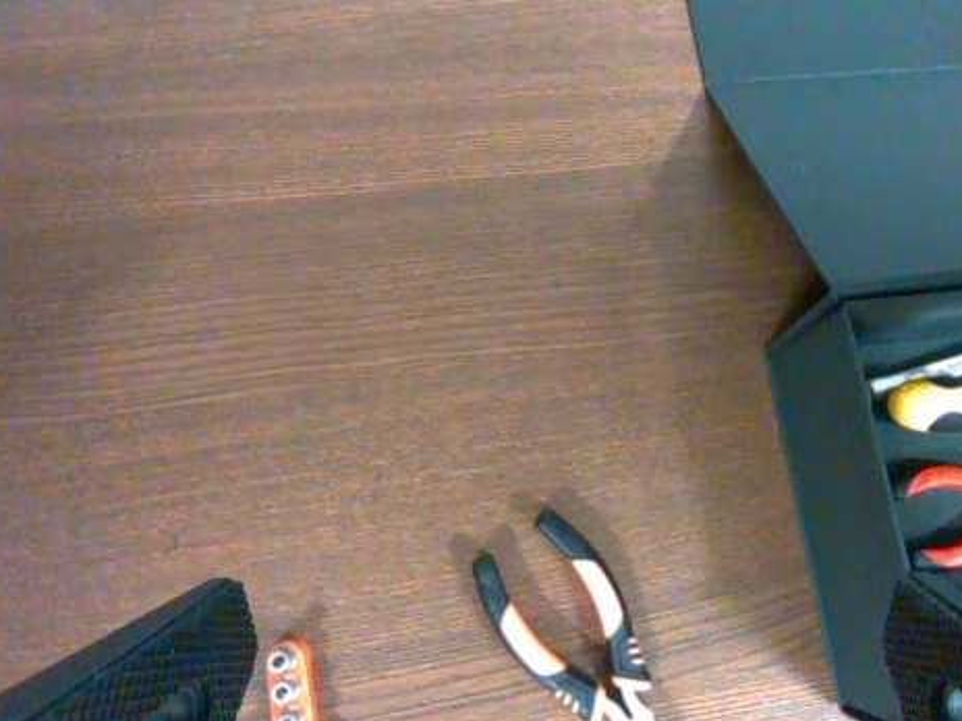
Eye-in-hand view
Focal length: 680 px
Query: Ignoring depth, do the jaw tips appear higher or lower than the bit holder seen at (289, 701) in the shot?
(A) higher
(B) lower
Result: (A) higher
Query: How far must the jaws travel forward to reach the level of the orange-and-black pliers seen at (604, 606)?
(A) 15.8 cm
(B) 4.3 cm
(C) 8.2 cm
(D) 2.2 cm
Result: (A) 15.8 cm
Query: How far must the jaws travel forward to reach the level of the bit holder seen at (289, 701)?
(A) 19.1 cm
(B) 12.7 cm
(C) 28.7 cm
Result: (B) 12.7 cm
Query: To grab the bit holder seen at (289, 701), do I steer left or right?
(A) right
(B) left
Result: (B) left
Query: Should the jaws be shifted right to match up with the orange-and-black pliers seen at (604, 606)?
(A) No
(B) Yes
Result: (B) Yes
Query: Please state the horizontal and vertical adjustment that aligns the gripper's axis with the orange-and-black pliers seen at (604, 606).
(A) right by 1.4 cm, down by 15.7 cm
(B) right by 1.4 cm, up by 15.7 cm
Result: (A) right by 1.4 cm, down by 15.7 cm
